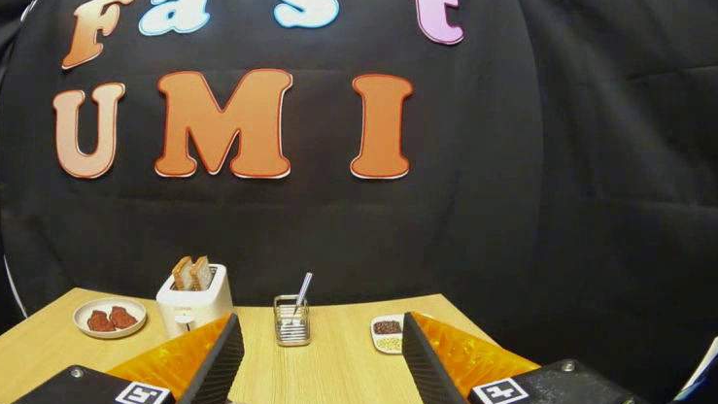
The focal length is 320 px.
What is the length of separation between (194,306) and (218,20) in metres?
0.77

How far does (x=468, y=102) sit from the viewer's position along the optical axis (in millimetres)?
790

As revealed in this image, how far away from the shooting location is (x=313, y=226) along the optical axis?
751mm

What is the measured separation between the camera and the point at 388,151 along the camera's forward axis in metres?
0.76

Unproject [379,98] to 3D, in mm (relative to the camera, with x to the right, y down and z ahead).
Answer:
(54, -287, 738)

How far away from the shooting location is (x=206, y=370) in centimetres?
8.8

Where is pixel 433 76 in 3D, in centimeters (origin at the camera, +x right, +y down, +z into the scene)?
(20.4, -37.4, 76.3)

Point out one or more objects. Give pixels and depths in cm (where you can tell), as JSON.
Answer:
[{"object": "small wire basket", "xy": [291, 322]}, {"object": "small white dish", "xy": [386, 333], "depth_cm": 60.7}, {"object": "white toaster", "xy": [193, 302], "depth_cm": 46.5}, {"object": "round plate", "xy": [111, 318], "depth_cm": 51.4}, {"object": "wooden table", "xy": [344, 398], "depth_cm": 40.2}]

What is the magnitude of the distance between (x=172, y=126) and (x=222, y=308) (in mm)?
498

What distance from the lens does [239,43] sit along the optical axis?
65.8 centimetres

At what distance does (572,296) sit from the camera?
786 millimetres

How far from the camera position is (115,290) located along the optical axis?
0.70 m

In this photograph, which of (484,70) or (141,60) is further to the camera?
(484,70)

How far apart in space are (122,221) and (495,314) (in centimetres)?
112.9

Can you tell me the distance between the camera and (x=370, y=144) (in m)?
0.75

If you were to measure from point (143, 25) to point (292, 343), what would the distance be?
998 mm
